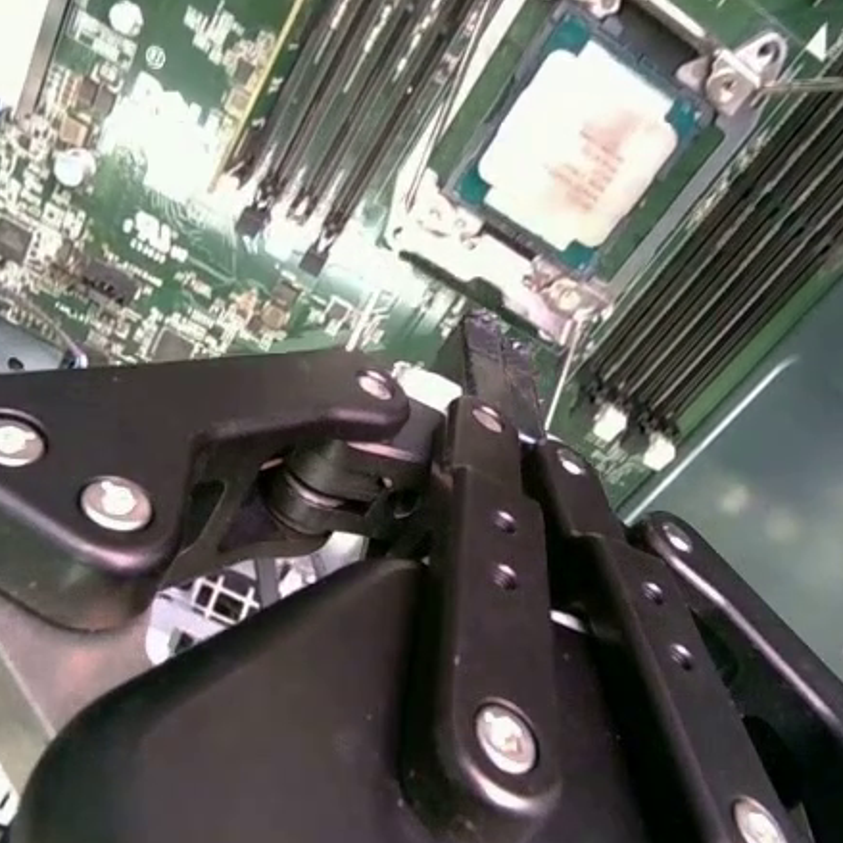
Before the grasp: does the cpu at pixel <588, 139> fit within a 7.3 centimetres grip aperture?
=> yes
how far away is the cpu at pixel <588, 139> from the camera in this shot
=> About 20.4 centimetres from the camera.
